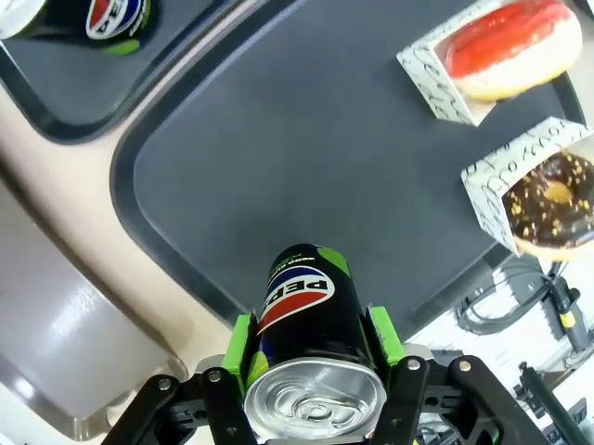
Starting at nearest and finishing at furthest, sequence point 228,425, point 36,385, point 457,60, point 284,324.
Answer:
point 228,425, point 284,324, point 457,60, point 36,385

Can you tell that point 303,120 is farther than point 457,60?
Yes

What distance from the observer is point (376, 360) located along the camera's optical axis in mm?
117

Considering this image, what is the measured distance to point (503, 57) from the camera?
0.125 m

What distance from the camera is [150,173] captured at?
21.8 centimetres

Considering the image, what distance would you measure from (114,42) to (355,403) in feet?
0.705

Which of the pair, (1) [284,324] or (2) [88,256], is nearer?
(1) [284,324]

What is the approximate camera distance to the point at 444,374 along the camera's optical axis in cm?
9.7

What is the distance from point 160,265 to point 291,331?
6.15 inches

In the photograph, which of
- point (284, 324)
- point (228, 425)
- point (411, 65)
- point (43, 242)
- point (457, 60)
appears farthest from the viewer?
point (43, 242)

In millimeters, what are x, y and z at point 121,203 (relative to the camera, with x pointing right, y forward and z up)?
(-126, 219, 17)

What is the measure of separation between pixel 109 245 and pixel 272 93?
0.170 m

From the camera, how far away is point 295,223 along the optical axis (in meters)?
0.237

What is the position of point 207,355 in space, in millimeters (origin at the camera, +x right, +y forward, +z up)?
(-81, 281, -115)

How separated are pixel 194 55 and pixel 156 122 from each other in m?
0.052

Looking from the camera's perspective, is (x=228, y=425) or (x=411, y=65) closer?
(x=228, y=425)

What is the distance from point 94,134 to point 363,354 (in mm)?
218

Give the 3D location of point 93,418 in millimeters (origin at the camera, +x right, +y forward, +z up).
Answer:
(-256, 317, -240)

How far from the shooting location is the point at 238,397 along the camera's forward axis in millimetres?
91

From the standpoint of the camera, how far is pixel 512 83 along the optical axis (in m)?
0.130

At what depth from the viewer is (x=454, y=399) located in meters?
0.090

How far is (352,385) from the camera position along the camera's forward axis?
100 millimetres

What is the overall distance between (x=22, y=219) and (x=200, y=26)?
0.713 ft
